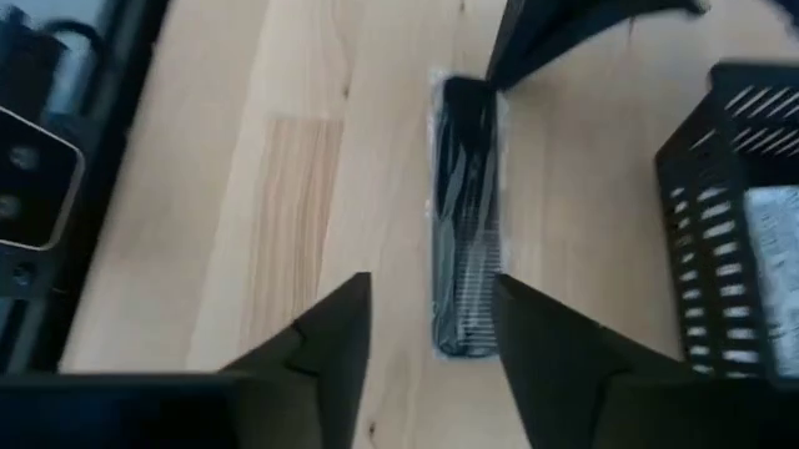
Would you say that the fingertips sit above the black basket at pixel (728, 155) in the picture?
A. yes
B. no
B.
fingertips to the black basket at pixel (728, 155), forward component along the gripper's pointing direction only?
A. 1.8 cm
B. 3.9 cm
B.
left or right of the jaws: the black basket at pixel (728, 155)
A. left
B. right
B.
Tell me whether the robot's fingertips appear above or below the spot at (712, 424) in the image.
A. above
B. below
A.
